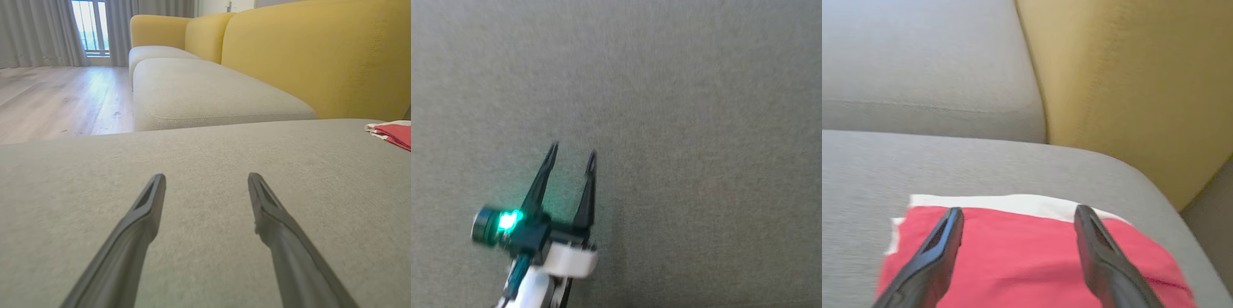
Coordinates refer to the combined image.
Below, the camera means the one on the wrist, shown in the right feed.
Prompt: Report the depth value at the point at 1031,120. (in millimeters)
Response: 474 mm

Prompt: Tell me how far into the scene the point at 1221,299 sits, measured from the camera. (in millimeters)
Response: 220 mm

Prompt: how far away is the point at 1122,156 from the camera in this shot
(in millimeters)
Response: 442 mm

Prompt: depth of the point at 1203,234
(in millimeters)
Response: 535 mm

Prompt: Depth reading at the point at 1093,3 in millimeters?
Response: 385 mm

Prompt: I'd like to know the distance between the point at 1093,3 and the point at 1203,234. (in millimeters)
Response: 462 mm

